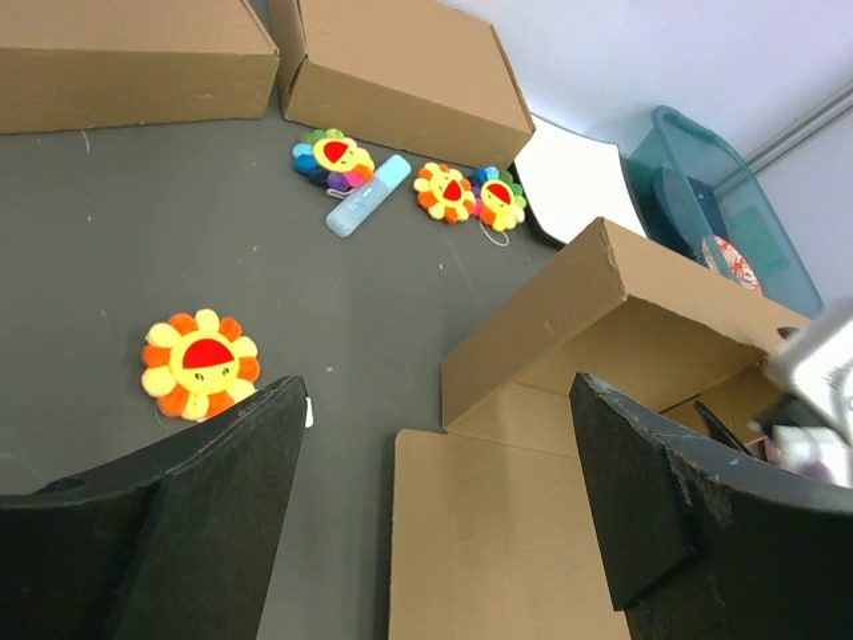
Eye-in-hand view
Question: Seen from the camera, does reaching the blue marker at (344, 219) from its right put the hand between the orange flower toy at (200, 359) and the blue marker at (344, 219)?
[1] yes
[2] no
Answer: [2]

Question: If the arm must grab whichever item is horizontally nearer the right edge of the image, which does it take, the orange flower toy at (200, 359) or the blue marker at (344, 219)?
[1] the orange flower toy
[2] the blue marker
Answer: [2]

